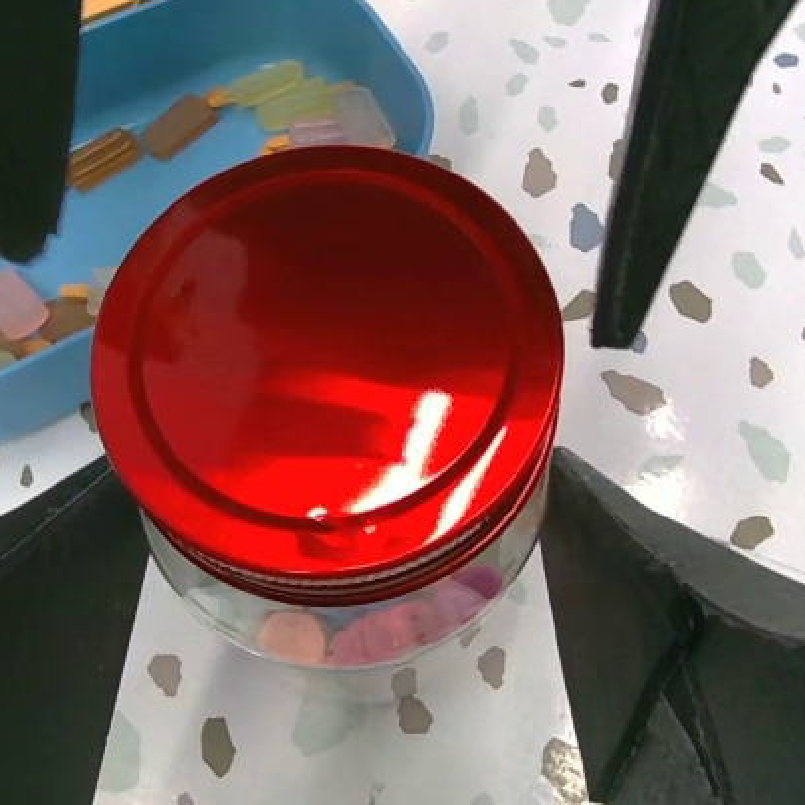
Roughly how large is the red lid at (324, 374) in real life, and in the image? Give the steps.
True span ≈ 6.0 cm
Opposite edges: (92, 374), (560, 374)
Apparent span = 560 - 92 = 468 px
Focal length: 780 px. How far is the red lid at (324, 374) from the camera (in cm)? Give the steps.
Depth = focal length · true span / apparent span = 780 · 6.0 / 468 = 10.0 cm
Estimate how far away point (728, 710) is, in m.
0.067
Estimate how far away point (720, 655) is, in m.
0.069
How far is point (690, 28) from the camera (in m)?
0.070
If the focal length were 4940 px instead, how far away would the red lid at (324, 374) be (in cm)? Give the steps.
Depth = focal length · true span / apparent span = 4940 · 6.0 / 468 = 63.3 cm
